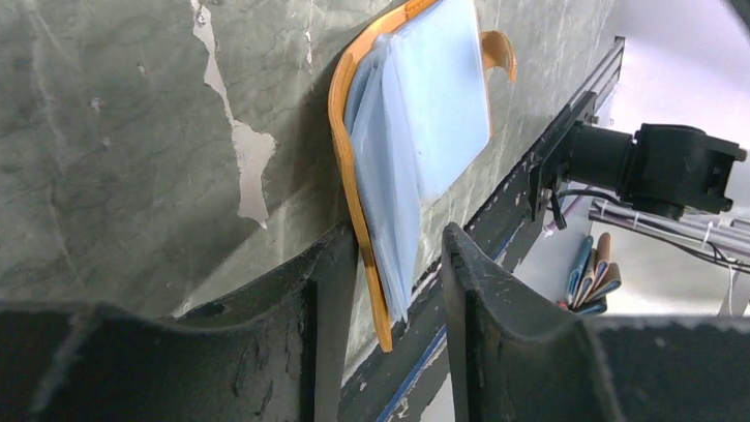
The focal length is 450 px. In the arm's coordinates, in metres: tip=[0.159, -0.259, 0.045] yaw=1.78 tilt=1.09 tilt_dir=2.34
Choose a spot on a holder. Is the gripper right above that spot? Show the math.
Holder: pixel (413, 122)
Going straight down, the gripper lands at: (307, 199)
Offset right in the image ≈ 0.057 m
Offset up in the image ≈ 0.019 m
Image right, in the arm's axes = (cos(yaw), sin(yaw)) = (cos(1.78), sin(1.78)) = (-0.208, 0.978)
Image up, in the arm's axes = (-sin(yaw), cos(yaw)) = (-0.978, -0.208)
Move = offset right × image right + offset up × image up = 0.057 × (-0.208, 0.978) + 0.019 × (-0.978, -0.208) = (-0.030, 0.052) m
Goal = tip + move = (0.159, -0.259) + (-0.030, 0.052) = (0.129, -0.207) m
Length of the move = √((-0.030)² + 0.052²) = 0.060 m
Lined up (within 0.02 m)? 0.060 ≥ 0.02, so no
